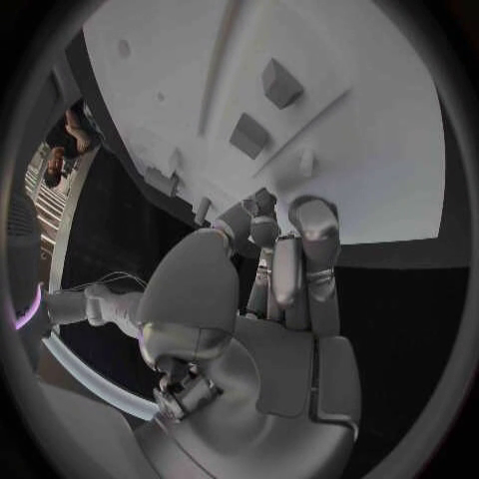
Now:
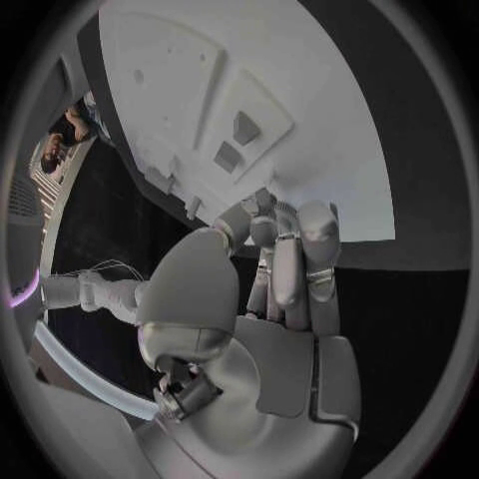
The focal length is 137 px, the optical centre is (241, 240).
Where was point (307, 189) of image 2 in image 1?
[352, 178]
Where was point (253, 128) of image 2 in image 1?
[294, 83]
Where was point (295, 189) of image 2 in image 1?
[337, 178]
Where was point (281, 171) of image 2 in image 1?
[323, 153]
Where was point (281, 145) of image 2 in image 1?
[327, 116]
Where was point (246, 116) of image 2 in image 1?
[282, 66]
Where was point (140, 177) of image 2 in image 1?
[141, 180]
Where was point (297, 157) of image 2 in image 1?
[346, 133]
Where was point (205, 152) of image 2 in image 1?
[214, 136]
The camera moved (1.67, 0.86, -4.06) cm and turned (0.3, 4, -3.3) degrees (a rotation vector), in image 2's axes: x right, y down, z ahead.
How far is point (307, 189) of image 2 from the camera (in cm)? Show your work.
In image 1: (352, 178)
Lens distortion: too large to triangulate
Estimated depth ~ 13.5 cm
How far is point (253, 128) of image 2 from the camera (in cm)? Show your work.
In image 1: (294, 83)
Lens distortion: too large to triangulate
Estimated depth ~ 9.0 cm
